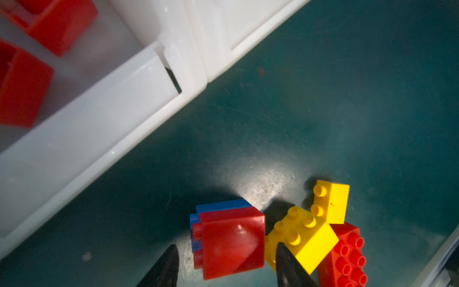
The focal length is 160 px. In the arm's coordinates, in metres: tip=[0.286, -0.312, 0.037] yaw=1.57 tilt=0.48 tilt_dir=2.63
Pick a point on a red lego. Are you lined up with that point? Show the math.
Red lego: at (232, 243)
Where the gripper would land: (225, 245)
Offset right in the image: about 0.004 m
Offset up in the image: about 0.000 m
Image right, in the arm's axes = (cos(yaw), sin(yaw)) = (cos(1.57), sin(1.57)) = (0.001, 1.000)
Image up, in the arm's axes = (-sin(yaw), cos(yaw)) = (-1.000, 0.001)
Move = offset right * image right + offset up * image up = 0.004 * (0.001, 1.000) + 0.000 * (-1.000, 0.001) = (0.000, 0.004) m
Target = tip + move = (0.286, -0.312) + (0.000, 0.004) = (0.286, -0.308) m
Distance to move = sqrt(0.000^2 + 0.004^2) = 0.004 m
Lined up (within 0.02 m)? 0.004 < 0.02, so yes
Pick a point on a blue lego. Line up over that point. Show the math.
Blue lego: at (223, 205)
Where the gripper would land: (225, 245)
Offset right in the image: about 0.004 m
Offset up in the image: about 0.015 m
Image right, in the arm's axes = (cos(yaw), sin(yaw)) = (cos(1.57), sin(1.57)) = (0.001, 1.000)
Image up, in the arm's axes = (-sin(yaw), cos(yaw)) = (-1.000, 0.001)
Move = offset right * image right + offset up * image up = 0.004 * (0.001, 1.000) + 0.015 * (-1.000, 0.001) = (-0.015, 0.004) m
Target = tip + move = (0.286, -0.312) + (-0.015, 0.004) = (0.271, -0.308) m
Distance to move = sqrt((-0.015)^2 + 0.004^2) = 0.016 m
Already lined up (within 0.02 m)? 0.016 < 0.02, so yes
